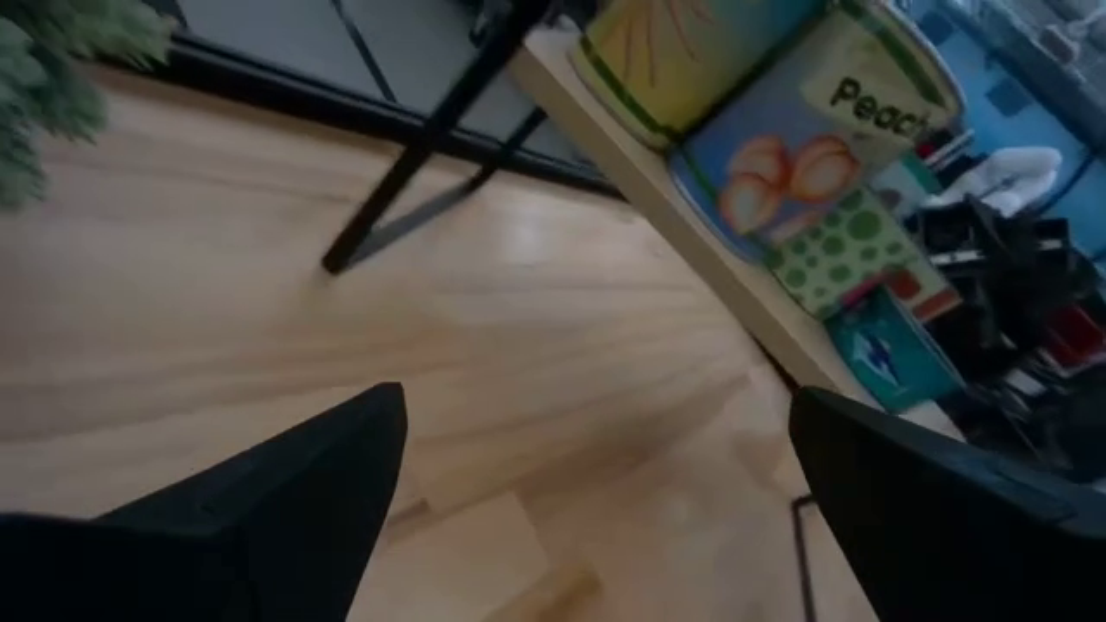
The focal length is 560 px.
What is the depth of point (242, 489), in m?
0.062
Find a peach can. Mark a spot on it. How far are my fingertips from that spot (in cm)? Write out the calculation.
Where the fingertips would meet: at (608, 413), depth ≈ 11.0 cm
Peach can: at (858, 92), depth ≈ 20.7 cm
Ahead = object depth − fingertip depth = 20.7 − 11.0 = 9.7 cm
Right of the fingertips ≈ 10.2 cm
Down from the fingertips ≈ -10.3 cm
Distance = √(ahead² + right² + down²) = √(9.7² + 10.2² + (-10.3)²) = 17.4 cm
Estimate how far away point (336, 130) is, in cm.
35.5
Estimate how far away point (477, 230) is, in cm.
40.4
